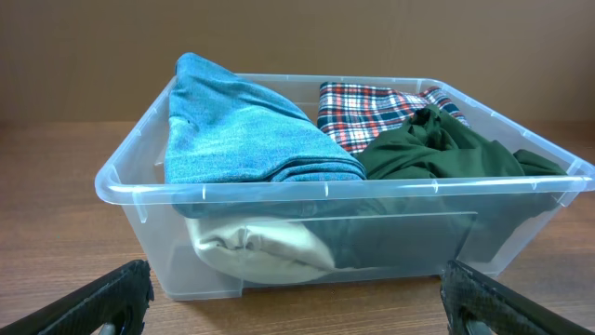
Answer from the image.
my fingertips and the blue cloth at column 243, row 135: how far apart, in cm? Use a full sentence. The distance separating the blue cloth at column 243, row 135 from the fingertips is 22.2 cm.
Quick one: fingertip distance to the container at column 324, row 190, in cm? Use a full sentence. The gap from the gripper tips to the container at column 324, row 190 is around 10.7 cm.
Is the gap between the fingertips and the cream cloth at column 265, row 247 smaller than 7 cm? Yes or no? no
